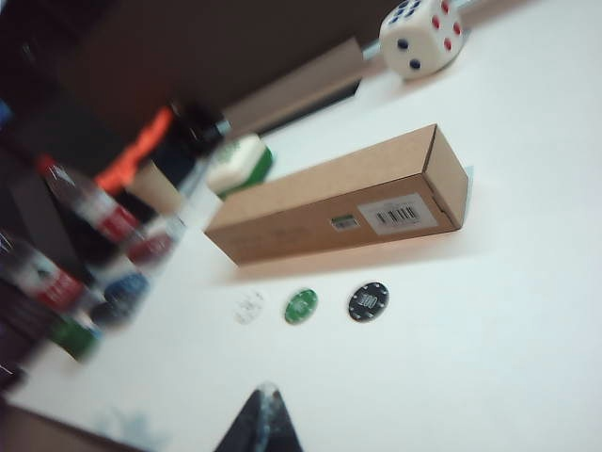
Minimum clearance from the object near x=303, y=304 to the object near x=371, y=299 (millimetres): 40
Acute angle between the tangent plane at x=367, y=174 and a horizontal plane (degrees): 0
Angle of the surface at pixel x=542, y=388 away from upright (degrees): 90
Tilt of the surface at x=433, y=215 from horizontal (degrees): 88
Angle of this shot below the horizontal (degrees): 29
